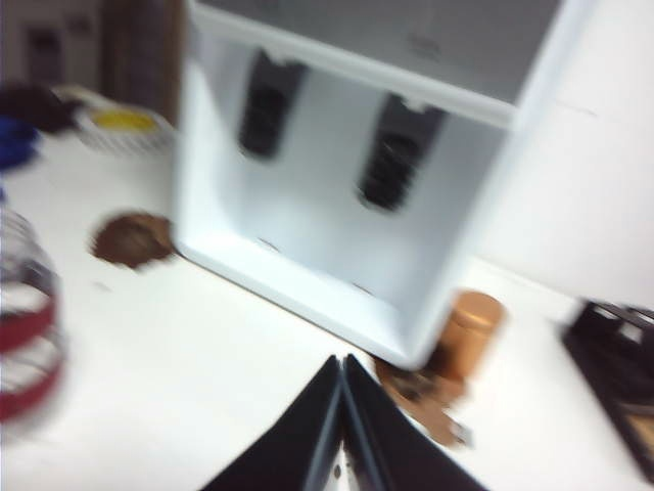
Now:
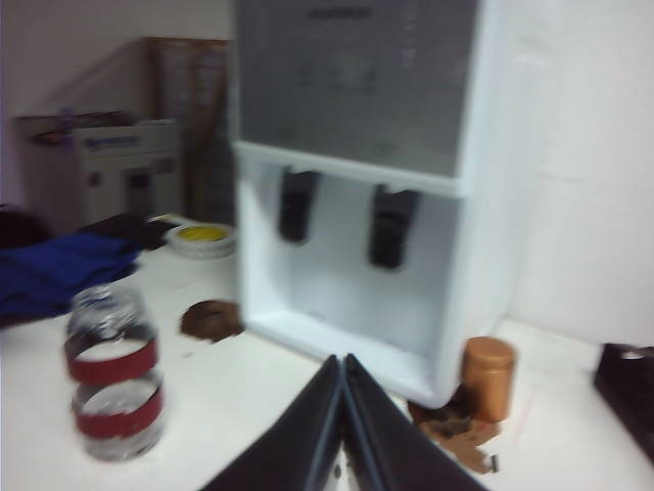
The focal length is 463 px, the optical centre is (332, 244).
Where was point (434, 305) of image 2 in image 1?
[421, 253]
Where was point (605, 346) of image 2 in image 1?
[587, 303]
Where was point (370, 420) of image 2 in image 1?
on the gripper
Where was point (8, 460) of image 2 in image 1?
out of view
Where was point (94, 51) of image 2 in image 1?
out of view
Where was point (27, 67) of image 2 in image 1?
out of view
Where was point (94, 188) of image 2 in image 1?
out of view
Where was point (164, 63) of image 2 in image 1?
out of view
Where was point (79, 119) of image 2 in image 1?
out of view
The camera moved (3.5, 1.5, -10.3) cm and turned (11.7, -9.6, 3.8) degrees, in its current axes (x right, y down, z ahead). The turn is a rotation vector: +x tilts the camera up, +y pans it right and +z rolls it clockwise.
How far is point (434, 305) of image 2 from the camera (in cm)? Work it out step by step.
Match in image 1: (421, 253)
Lens distortion: small
Without the rotation = (421, 253) rotated by (-11.7, 9.6, -3.8) degrees = (512, 343)
Shift in x = 512 − 434 = 78 px
Pixels from centre = 512 − 332 = 180 px
Depth = (focal length × move right − pixels from centre × move ahead) ÷ shift = (463 × 3.5 − 180 × (-10.3)) ÷ 78 = (1620.5 − (-1854)) ÷ 78 = 3474.5 ÷ 78 = 44.5 cm
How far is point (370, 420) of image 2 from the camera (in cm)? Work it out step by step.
Match in image 1: it moves with the camera, so can't triangulate
Estimated depth ≈ 7.3 cm
